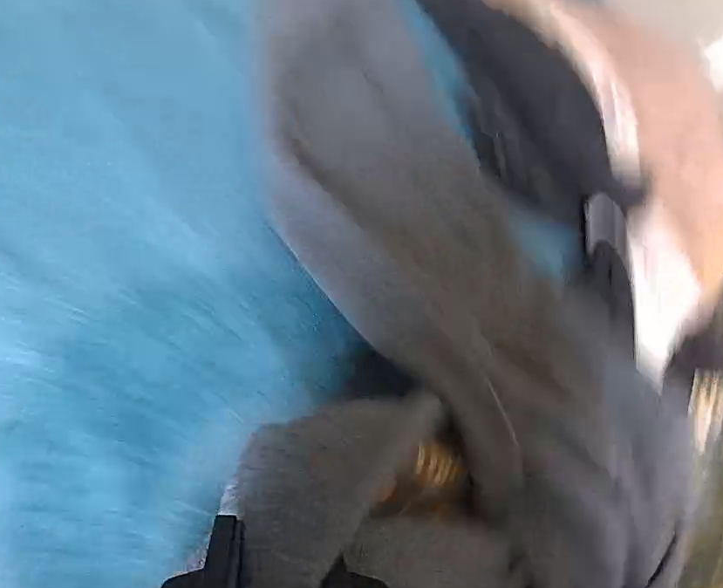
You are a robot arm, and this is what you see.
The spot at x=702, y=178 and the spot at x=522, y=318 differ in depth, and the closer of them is the spot at x=522, y=318.
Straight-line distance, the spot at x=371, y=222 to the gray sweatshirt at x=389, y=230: 11 mm.
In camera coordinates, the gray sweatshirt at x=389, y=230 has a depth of 257 mm.
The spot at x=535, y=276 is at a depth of 320 mm.
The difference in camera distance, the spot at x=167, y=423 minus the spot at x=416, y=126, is -150 mm.
